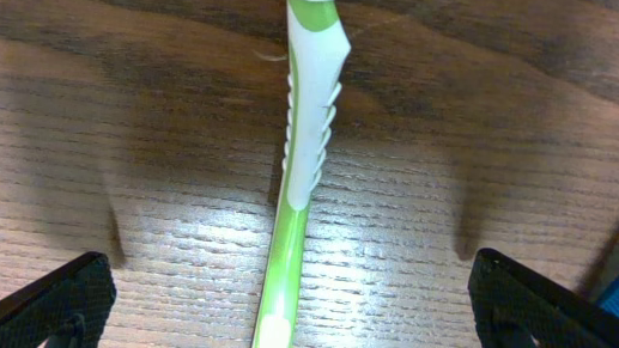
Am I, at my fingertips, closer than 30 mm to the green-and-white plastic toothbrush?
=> Nope.
